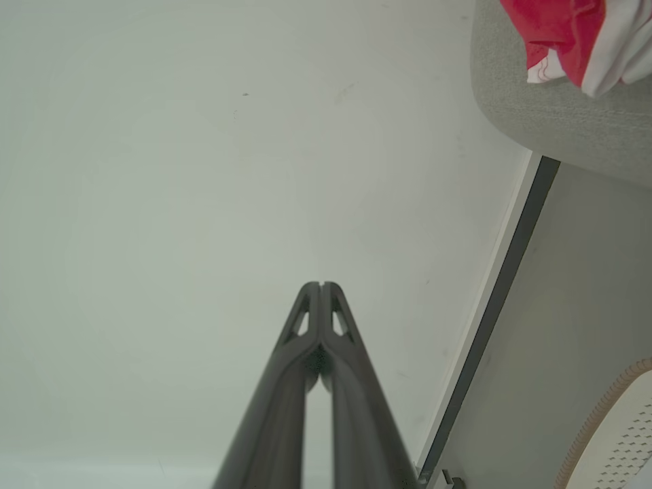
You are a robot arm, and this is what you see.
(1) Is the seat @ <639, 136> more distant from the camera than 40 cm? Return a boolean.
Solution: False
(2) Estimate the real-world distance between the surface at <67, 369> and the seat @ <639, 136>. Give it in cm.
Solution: 106.5 cm
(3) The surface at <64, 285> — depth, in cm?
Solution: 68.3 cm
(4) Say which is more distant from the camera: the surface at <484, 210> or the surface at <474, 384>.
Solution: The surface at <474, 384>
